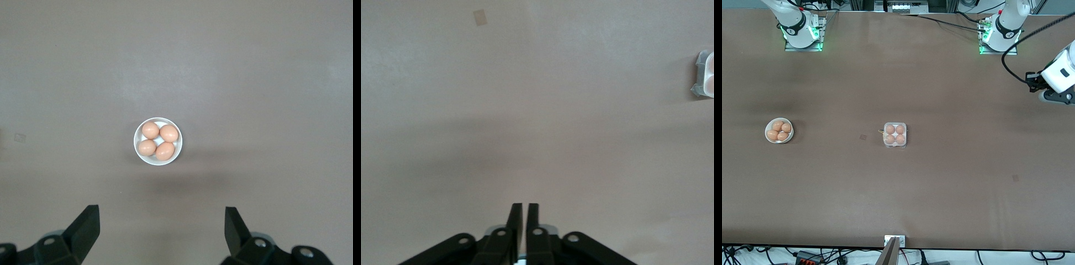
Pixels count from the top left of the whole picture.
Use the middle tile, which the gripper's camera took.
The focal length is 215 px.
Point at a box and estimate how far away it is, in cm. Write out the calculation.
Position in the image: (698, 88)
Edges: (702, 51), (702, 95)
Apparent size = 95 − 51 = 44 px
Real size ≈ 10.1 cm
Distance from the camera = focal length × real size ÷ apparent size = 215 × 10.1 ÷ 44 = 49.4 cm
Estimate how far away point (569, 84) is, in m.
0.500
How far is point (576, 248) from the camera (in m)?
0.103
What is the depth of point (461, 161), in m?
0.549
